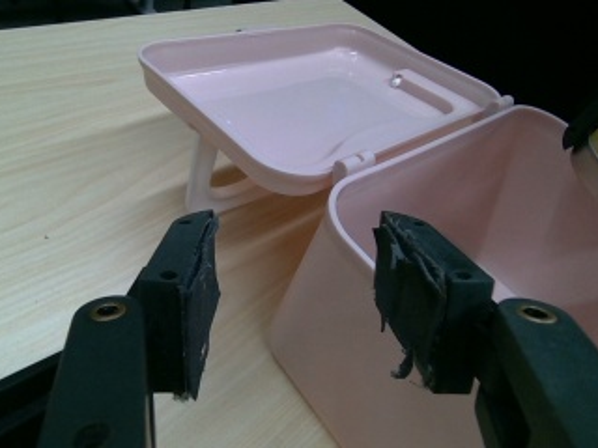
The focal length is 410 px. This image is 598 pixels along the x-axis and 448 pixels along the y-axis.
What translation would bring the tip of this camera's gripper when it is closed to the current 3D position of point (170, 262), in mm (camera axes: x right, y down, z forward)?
(-25, 0, -35)

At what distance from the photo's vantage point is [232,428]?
218mm

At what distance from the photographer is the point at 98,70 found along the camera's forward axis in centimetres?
38.2

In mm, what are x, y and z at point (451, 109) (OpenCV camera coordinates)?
(111, -84, 307)

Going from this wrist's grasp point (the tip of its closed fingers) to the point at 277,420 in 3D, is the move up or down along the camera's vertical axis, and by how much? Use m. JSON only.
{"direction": "down", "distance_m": 0.104}

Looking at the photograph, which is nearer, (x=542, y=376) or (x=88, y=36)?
(x=542, y=376)

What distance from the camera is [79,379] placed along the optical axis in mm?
53

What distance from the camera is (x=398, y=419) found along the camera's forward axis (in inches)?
7.20

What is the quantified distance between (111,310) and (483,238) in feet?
1.09

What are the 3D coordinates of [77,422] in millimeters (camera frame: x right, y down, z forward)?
(-27, 25, 47)

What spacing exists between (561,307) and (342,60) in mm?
261

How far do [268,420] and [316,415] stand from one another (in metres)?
0.03

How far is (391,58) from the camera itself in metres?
0.35

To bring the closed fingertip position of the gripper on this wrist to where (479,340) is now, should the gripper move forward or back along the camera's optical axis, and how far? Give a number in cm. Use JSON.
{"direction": "back", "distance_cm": 3.7}

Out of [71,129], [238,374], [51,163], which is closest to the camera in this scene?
[238,374]

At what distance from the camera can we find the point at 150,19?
471mm

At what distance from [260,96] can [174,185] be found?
9.9 centimetres

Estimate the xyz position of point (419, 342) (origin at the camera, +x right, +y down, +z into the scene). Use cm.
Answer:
(2.4, 2.4, 8.5)

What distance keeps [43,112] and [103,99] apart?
53mm

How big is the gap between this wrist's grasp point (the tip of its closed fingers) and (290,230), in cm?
20.9

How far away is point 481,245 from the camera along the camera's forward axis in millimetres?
349

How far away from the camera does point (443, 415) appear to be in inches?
6.39

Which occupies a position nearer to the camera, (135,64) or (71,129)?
(71,129)

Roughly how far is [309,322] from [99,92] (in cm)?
30.0

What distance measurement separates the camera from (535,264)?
0.33 m

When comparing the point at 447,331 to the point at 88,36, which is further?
the point at 88,36

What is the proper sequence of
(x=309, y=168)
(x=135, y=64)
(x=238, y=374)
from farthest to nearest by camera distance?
(x=135, y=64) → (x=238, y=374) → (x=309, y=168)
